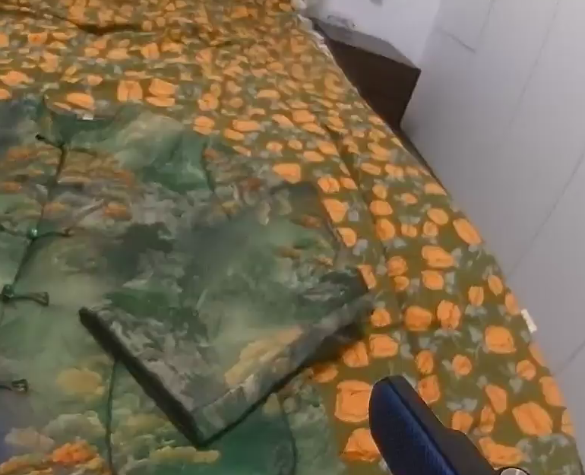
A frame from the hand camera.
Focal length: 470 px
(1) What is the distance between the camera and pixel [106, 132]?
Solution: 596 mm
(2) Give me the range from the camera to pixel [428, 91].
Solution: 2028 mm
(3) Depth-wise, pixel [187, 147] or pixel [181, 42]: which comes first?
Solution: Pixel [187, 147]
